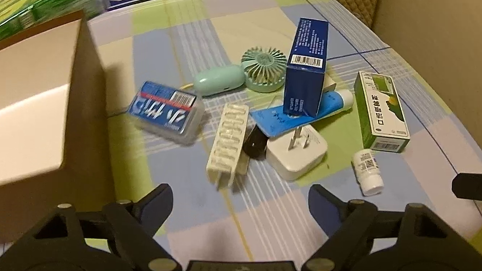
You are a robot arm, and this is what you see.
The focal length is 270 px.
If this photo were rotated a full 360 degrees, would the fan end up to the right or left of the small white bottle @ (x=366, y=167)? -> left
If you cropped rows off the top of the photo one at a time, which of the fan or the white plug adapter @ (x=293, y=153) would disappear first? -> the fan
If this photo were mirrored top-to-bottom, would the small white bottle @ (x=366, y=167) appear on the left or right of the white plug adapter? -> right
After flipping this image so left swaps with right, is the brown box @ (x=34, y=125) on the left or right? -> right
